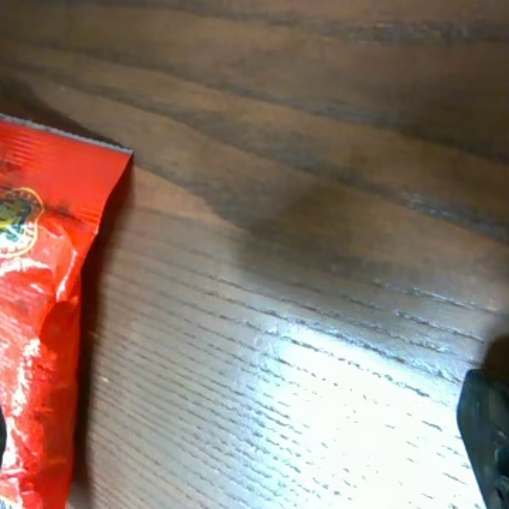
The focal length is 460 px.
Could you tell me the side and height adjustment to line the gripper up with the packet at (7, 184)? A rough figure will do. left by 0.08 m, up by 0.02 m
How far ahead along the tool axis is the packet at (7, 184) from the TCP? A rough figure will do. 0.09 m
